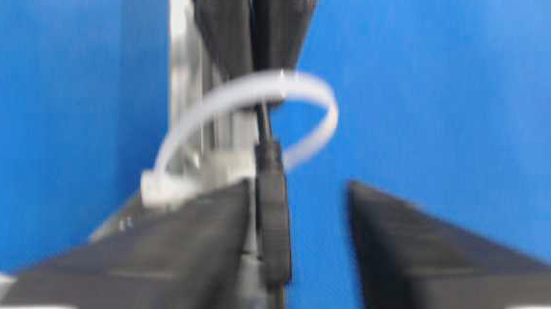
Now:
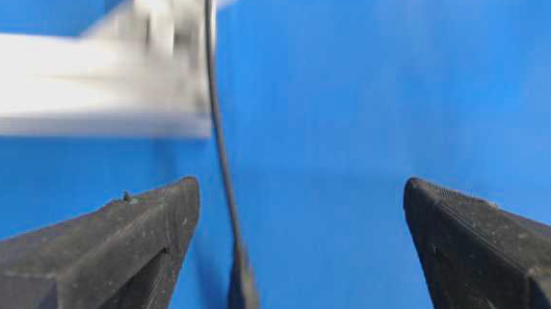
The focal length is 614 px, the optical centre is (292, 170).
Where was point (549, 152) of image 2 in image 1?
out of view
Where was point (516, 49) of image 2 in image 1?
out of view
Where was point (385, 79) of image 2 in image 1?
[544, 228]
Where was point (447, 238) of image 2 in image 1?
on the gripper
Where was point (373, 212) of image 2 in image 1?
out of view
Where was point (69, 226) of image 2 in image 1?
on the gripper
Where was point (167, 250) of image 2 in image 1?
on the gripper
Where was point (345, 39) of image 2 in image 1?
[473, 172]
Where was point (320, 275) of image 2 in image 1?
out of view
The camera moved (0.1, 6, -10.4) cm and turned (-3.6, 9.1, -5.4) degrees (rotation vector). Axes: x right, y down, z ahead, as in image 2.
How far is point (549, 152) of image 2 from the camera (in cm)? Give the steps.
In image 1: out of view, so can't triangulate
Estimated depth ≈ 33.1 cm
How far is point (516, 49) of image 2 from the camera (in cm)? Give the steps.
In image 1: out of view, so can't triangulate
Estimated depth ≈ 34.8 cm
